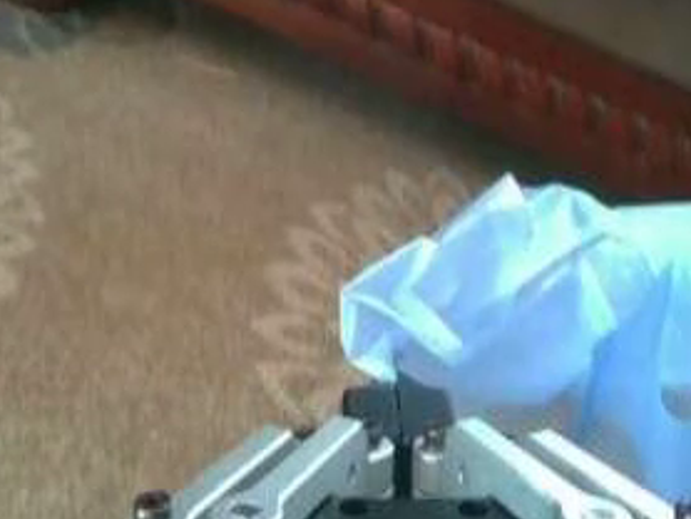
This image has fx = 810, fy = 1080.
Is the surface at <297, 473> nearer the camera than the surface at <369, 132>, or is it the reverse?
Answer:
The surface at <297, 473>
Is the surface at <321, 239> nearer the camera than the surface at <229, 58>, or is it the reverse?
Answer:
The surface at <321, 239>
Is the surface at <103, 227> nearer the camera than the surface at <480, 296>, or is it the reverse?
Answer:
The surface at <480, 296>
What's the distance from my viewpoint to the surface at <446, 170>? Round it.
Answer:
31 inches
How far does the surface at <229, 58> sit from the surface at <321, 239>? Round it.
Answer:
8 inches
